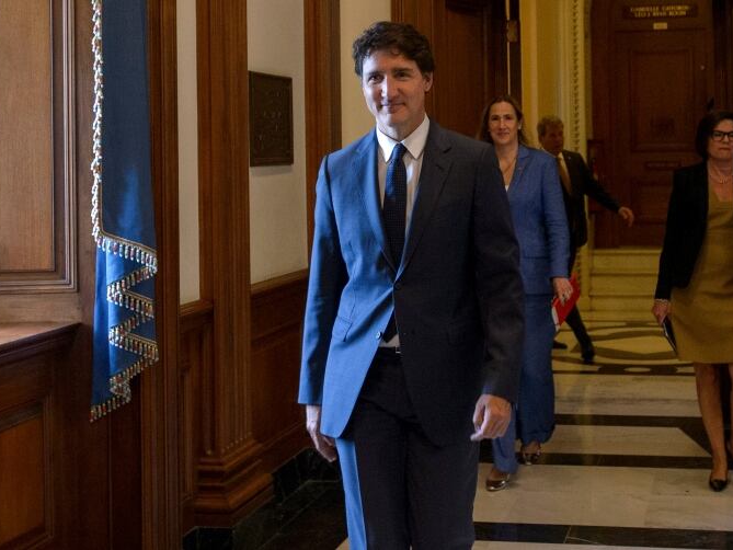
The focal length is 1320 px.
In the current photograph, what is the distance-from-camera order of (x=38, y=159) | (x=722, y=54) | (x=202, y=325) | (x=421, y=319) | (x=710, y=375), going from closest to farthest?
(x=421, y=319), (x=38, y=159), (x=202, y=325), (x=710, y=375), (x=722, y=54)

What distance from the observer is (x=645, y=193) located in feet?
45.7

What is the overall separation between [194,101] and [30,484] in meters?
1.63

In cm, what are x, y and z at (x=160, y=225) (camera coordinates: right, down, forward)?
(-63, -15, 401)

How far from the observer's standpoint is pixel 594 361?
940 centimetres

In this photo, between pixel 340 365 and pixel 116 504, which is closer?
pixel 340 365

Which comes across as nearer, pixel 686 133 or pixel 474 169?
pixel 474 169

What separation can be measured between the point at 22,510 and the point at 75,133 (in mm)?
1050

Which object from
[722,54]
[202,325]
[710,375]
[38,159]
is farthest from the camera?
[722,54]

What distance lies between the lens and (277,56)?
548cm

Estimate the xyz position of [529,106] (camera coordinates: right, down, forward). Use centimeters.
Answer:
(157, -162, 1269)

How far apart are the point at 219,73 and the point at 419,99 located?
6.52 ft

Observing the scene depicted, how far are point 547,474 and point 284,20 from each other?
231 cm

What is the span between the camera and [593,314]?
12.3 m

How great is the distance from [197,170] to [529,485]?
2.10 meters

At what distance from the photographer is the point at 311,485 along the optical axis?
5.74 meters

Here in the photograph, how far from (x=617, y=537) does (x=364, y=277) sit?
234cm

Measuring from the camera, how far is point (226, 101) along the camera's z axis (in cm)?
478

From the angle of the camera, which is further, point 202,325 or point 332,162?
point 202,325

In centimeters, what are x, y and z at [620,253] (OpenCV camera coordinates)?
(254, -21, 1315)

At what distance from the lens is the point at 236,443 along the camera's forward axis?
494 centimetres

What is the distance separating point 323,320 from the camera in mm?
2985

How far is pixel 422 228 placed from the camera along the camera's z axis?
9.31 feet
